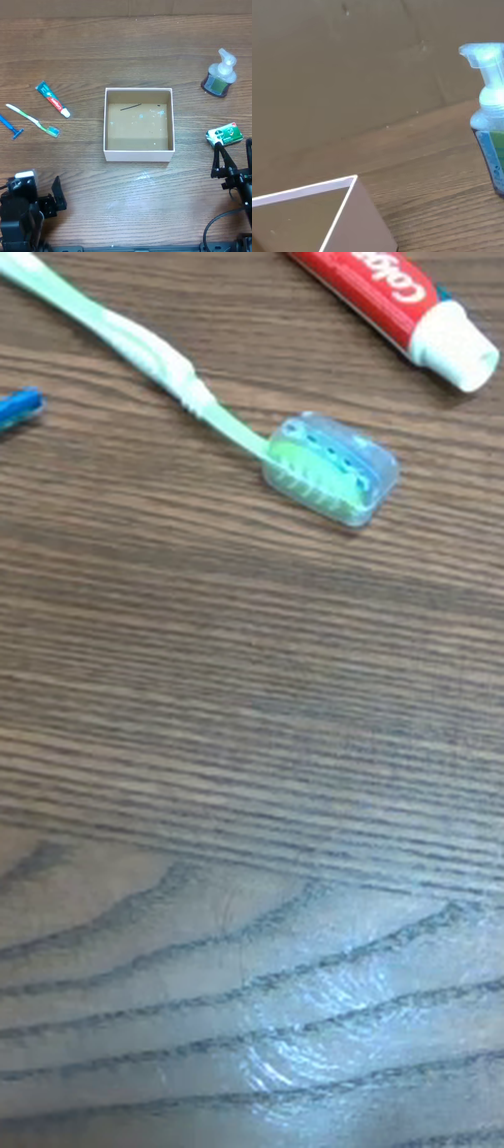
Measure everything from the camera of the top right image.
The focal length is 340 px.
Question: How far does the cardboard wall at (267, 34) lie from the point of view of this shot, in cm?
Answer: 64.5 cm

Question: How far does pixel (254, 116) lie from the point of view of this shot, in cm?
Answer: 75.0 cm

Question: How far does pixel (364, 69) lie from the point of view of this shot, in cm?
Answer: 63.5 cm

